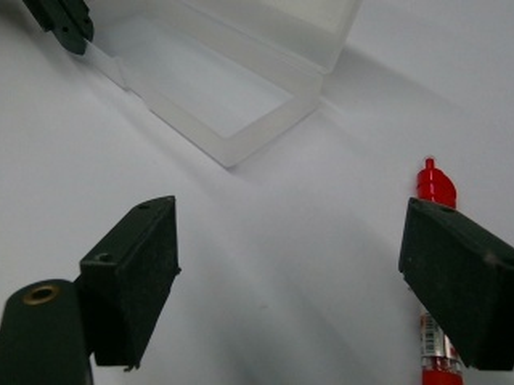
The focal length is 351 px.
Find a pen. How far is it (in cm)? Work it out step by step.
Location: (434, 186)
Opposite edges: (419, 176), (453, 186)
Size in the image = √((453 − 419)² + (186 − 176)²) = 35 px
Real size ≈ 1.5 cm
Distance from the camera = focal length × real size ÷ size in the image = 351 × 1.5 ÷ 35 = 15.0 cm
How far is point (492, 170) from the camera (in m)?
0.169
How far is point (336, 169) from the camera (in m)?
0.172
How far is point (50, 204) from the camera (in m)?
0.165
